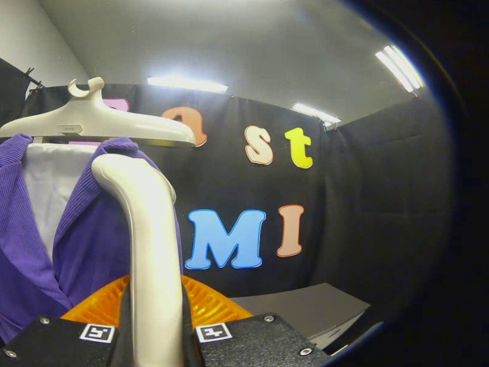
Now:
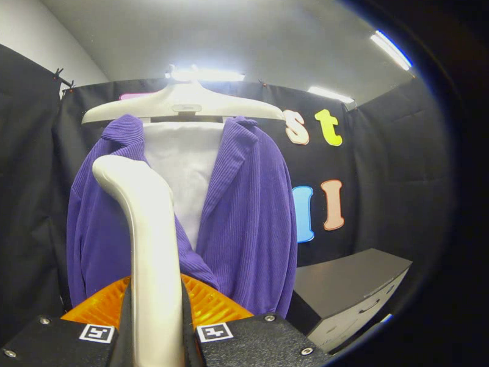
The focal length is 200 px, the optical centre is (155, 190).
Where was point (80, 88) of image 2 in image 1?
[44, 90]
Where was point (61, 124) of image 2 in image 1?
hidden
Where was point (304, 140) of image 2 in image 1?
[267, 160]
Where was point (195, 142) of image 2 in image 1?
[66, 166]
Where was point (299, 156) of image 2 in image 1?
[257, 177]
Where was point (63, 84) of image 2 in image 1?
[32, 84]
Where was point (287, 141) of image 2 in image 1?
[246, 161]
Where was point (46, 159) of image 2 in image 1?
hidden
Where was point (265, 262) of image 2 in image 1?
hidden
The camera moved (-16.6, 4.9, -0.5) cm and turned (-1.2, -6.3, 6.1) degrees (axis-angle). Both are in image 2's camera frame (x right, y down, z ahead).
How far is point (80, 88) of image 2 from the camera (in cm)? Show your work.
Match in image 1: (44, 90)
Lens distortion: too large to triangulate
Depth by eye ≈ 90.9 cm
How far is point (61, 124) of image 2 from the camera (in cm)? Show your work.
Match in image 1: hidden, so can't triangulate
Depth by eye ≈ 82.9 cm
